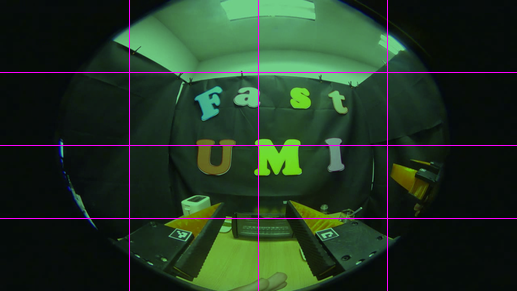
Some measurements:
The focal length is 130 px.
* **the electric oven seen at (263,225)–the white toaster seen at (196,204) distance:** 14.8 inches
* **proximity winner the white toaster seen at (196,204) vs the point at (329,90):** the white toaster seen at (196,204)
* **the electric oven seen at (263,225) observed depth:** 19.3 inches
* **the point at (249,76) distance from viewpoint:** 42.4 inches
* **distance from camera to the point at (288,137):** 36.9 inches
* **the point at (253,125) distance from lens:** 38.0 inches
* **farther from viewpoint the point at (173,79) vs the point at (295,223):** the point at (173,79)
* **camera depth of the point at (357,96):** 36.5 inches
